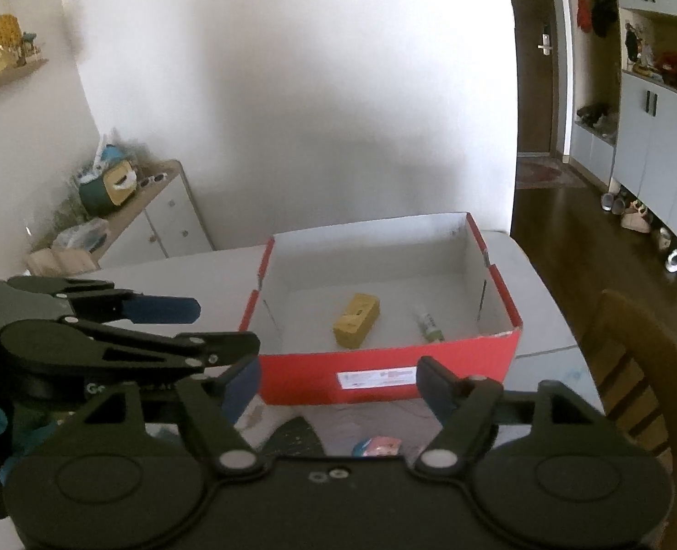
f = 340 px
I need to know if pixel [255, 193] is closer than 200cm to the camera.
yep
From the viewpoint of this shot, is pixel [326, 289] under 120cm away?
yep
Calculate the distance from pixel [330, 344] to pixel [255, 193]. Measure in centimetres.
100.4cm
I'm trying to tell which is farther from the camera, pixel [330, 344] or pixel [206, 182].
pixel [206, 182]
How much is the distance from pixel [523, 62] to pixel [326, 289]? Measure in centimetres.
279.2cm
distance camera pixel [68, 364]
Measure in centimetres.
8.7cm
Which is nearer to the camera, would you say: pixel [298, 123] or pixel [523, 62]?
pixel [298, 123]
